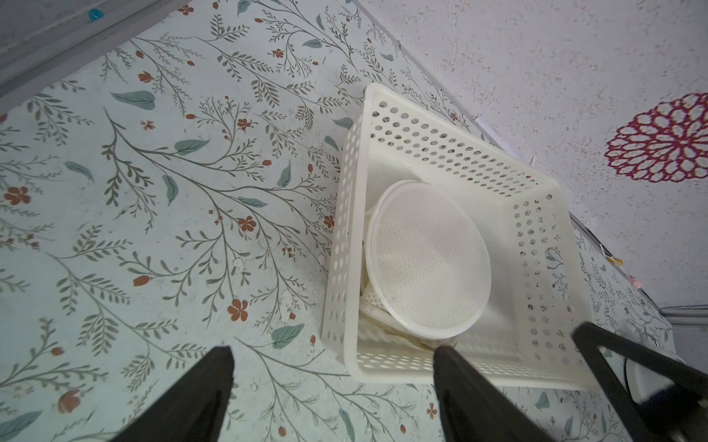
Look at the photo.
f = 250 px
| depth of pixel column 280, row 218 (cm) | 26.2 |
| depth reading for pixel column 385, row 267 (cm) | 23.5 |
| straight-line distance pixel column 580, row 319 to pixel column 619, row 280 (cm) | 33.6 |
